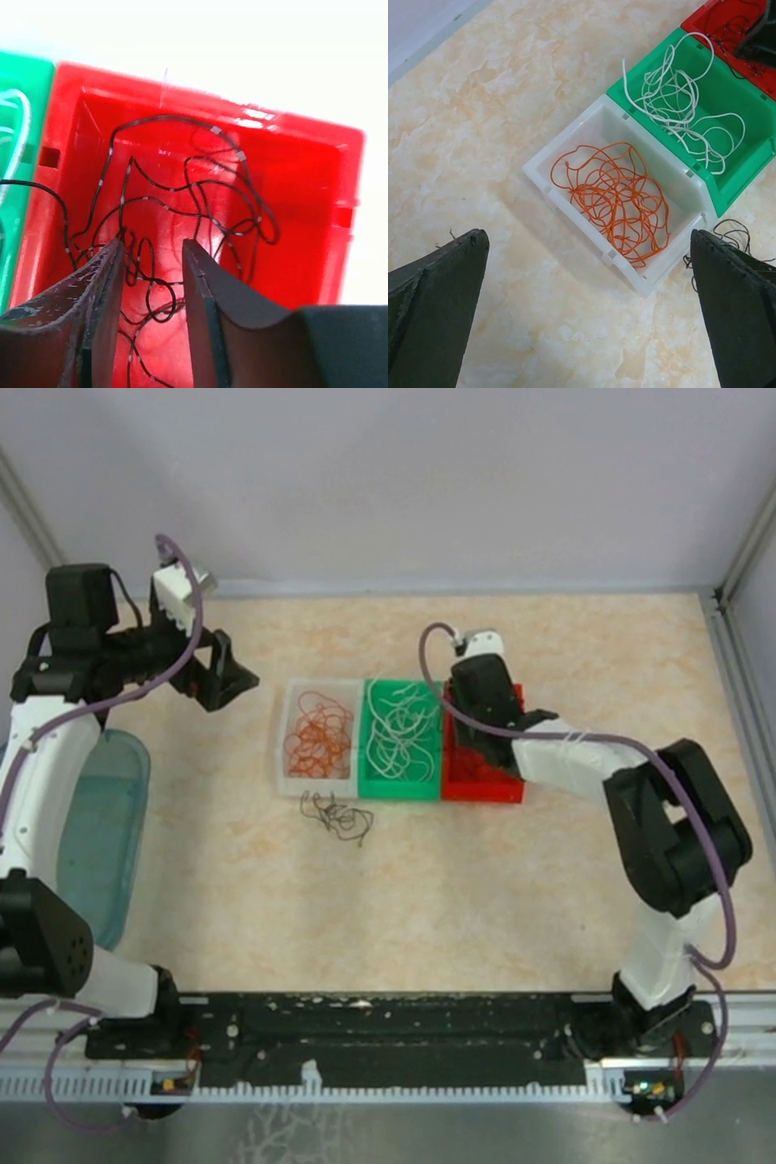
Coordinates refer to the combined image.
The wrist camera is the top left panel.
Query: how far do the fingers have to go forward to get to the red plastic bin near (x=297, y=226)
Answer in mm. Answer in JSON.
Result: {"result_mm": 10}
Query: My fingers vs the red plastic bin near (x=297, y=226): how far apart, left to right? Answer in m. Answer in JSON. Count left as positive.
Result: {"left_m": -0.064}
